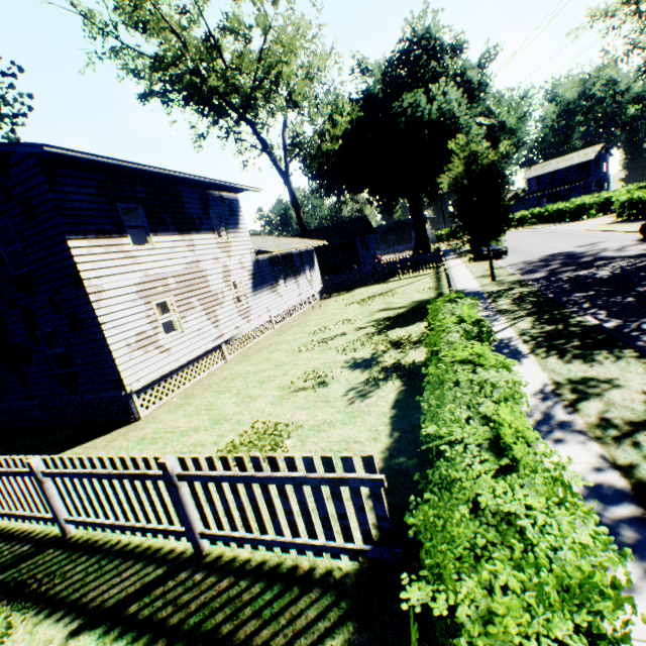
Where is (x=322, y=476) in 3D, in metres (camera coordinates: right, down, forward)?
(-0.01, 1.79, 3.76)

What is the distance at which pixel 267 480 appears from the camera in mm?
4047

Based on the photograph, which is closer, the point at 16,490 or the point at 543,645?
the point at 543,645

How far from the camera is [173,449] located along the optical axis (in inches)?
323

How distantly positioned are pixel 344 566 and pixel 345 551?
30 centimetres

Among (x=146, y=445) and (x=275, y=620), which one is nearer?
(x=275, y=620)

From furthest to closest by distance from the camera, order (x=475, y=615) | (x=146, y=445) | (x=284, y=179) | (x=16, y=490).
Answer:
(x=284, y=179), (x=146, y=445), (x=16, y=490), (x=475, y=615)

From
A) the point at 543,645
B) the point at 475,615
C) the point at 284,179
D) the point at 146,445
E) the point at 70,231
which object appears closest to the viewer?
the point at 543,645

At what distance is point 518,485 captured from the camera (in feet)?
8.96

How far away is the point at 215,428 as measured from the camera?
8.77m

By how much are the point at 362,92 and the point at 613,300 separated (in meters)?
41.7

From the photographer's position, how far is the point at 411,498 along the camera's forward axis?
2.71 metres

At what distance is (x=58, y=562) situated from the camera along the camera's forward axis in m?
5.37

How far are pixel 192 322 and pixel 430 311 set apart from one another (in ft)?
31.4

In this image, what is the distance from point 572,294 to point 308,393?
1103 centimetres

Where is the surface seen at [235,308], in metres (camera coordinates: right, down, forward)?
(-4.43, -0.74, 16.41)

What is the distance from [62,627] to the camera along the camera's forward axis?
13.9 feet

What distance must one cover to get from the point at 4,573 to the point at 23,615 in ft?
4.69

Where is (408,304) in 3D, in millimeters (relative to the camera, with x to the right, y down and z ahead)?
(4695, -1028, 17781)

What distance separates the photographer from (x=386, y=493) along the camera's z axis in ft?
16.8

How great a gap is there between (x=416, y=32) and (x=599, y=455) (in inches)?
2013

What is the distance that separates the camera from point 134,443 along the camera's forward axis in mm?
9086

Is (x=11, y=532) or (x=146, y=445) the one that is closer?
(x=11, y=532)
